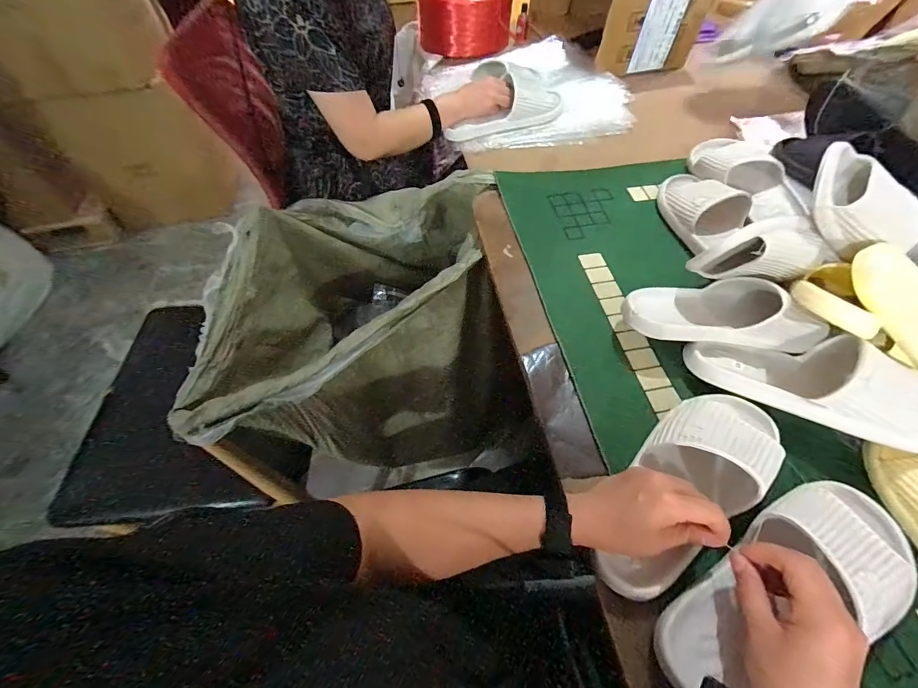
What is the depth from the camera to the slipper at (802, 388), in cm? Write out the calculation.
Edges: (684, 346), (917, 428)
Real size parallel to the image plane ≈ 28.8 cm
Apparent size = √((917 - 684)² + (428 - 346)²) = 247 px
Focal length ≈ 390 px
Distance = focal length × real size / apparent size = 390 × 28.8 / 247 = 45.5 cm
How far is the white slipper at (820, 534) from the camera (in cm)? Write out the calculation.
Edges: (673, 685), (893, 520)
Real size parallel to the image plane ≈ 24.4 cm
Apparent size = √((893 - 673)² + (685 - 520)²) = 275 px
Distance = focal length × real size / apparent size = 390 × 24.4 / 275 = 34.6 cm
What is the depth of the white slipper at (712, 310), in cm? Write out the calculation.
Edges: (621, 307), (830, 329)
Real size parallel to the image plane ≈ 28.2 cm
Apparent size = √((830 - 621)² + (329 - 307)²) = 210 px
Distance = focal length × real size / apparent size = 390 × 28.2 / 210 = 52.4 cm
